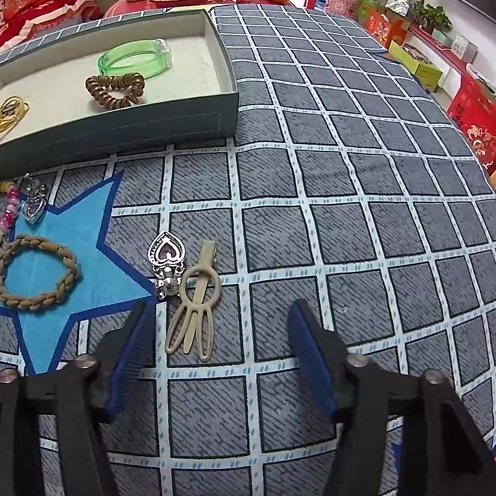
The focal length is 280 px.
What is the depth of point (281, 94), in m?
0.21
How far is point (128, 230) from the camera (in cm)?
14.6
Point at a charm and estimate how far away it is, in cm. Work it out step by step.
Pixel: (165, 255)
Edges: (152, 268), (184, 260)
Span in the image = √((184 - 152)² + (268 - 260)²) = 33 px
True span ≈ 1.6 cm
Distance = focal length · true span / span in the image = 280 · 1.6 / 33 = 13.6 cm
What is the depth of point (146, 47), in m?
0.24
